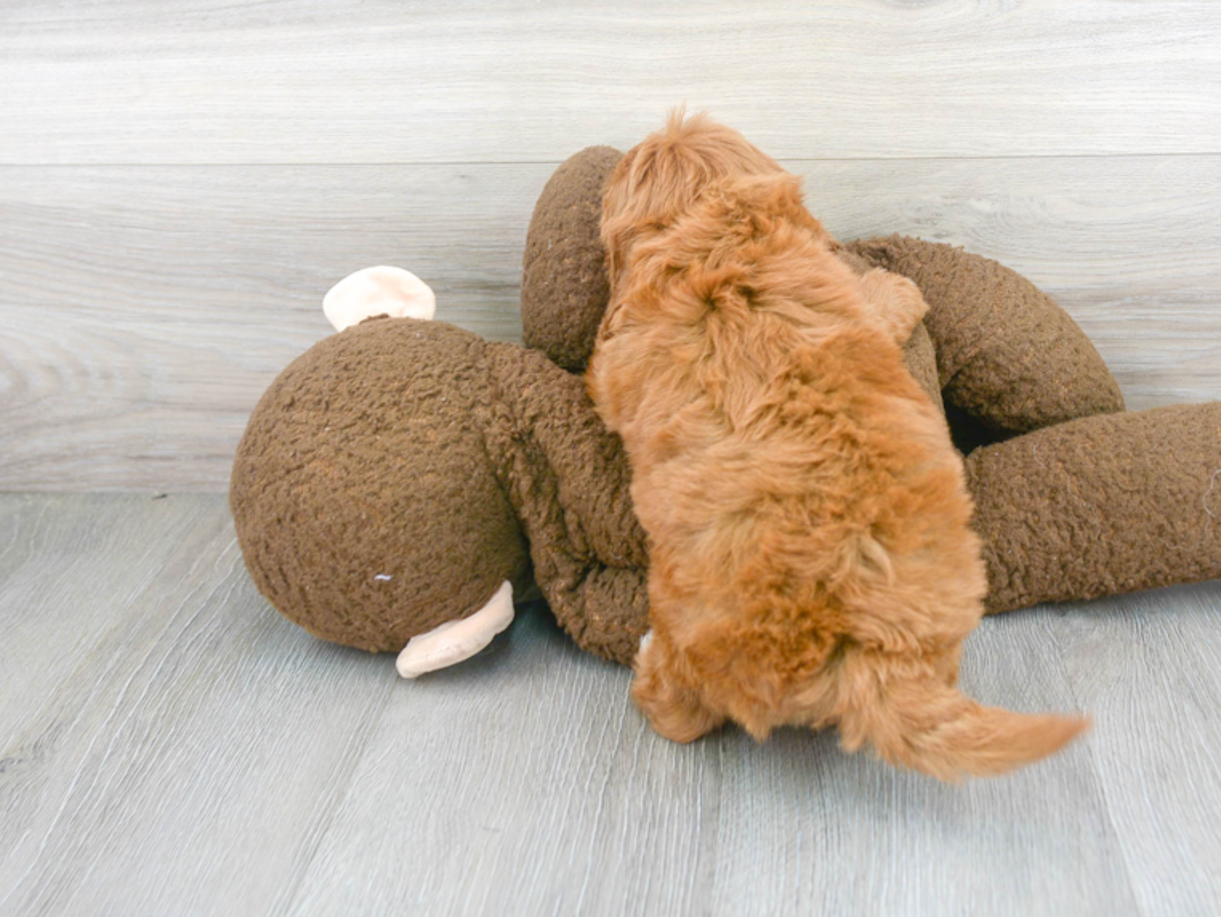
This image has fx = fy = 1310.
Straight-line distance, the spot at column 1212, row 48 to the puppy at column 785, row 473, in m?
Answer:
0.422 m
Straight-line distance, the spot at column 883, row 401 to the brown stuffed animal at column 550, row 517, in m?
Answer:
0.217 m
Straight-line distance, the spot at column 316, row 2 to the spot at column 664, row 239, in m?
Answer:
0.326 m
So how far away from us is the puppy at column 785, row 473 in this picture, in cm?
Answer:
60.3 cm
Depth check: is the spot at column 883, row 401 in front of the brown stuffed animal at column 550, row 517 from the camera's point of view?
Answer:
Yep
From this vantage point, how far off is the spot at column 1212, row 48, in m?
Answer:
0.809 m
